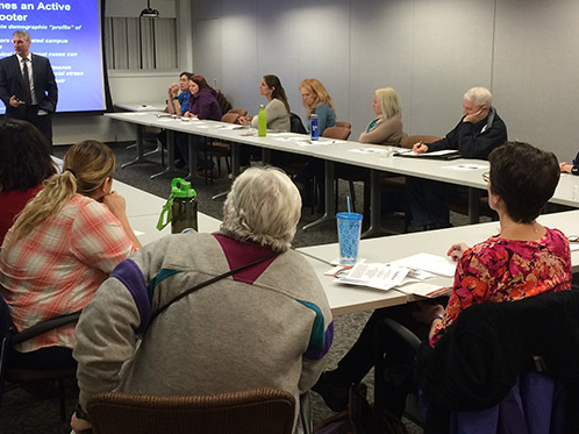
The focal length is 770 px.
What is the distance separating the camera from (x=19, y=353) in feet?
8.49

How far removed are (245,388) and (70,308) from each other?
3.64 ft

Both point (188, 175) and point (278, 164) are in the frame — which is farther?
point (188, 175)

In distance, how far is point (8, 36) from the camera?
1210 cm

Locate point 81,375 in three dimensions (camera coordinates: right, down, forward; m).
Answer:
(-0.47, 0.36, 1.77)

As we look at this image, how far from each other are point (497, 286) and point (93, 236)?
1269 mm

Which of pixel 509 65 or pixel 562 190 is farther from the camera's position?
pixel 509 65

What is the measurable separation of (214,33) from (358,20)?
13.2ft

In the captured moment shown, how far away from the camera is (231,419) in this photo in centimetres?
150

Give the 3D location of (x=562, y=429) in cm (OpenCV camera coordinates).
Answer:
(78, 61, 218)

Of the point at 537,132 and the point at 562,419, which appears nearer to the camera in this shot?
the point at 562,419

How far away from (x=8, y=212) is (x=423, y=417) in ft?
5.48

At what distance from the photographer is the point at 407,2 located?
933cm

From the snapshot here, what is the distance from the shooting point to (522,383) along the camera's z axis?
211 centimetres

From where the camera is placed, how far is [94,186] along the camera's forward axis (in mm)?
2864

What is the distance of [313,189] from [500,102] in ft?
7.69

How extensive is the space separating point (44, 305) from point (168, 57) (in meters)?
12.3

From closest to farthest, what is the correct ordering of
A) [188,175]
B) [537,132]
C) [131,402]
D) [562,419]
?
[131,402] → [562,419] → [537,132] → [188,175]

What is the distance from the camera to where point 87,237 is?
2.51m

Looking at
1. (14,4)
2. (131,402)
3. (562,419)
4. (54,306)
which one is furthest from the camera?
(14,4)

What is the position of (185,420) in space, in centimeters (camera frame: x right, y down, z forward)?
(-20, 39, 149)

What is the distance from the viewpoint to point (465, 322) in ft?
6.63

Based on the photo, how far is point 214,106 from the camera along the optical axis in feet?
32.1
